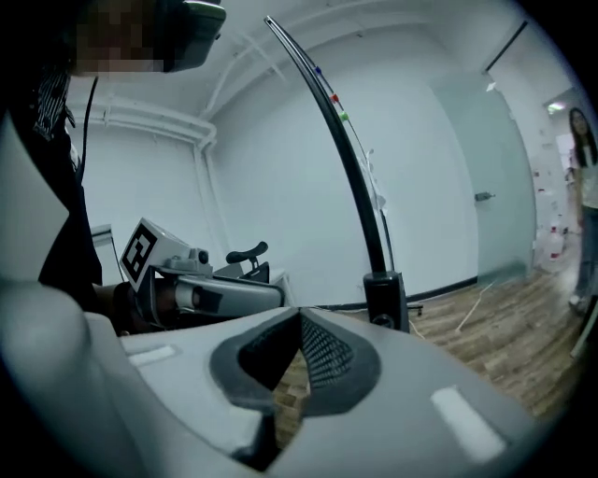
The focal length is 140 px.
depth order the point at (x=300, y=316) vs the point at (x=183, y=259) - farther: the point at (x=183, y=259)
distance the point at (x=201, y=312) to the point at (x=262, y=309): 2.4 in
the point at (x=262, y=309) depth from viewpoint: 4.9 in
